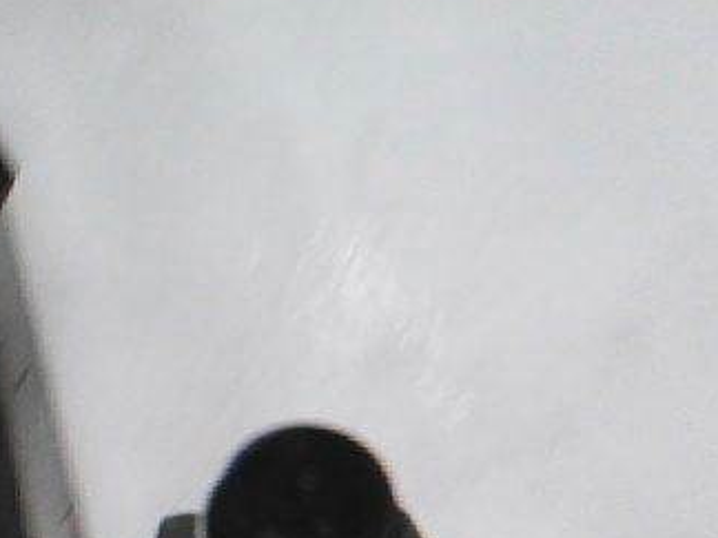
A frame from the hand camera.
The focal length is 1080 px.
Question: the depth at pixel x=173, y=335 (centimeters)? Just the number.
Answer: 39.2

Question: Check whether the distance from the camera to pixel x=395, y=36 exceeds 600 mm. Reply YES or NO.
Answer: NO.

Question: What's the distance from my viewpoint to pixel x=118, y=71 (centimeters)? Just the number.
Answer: 47.2

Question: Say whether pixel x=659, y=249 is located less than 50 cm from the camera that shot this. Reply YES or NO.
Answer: YES.

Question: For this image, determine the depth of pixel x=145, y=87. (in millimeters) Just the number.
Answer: 461

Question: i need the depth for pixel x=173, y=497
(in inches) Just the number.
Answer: 14.2

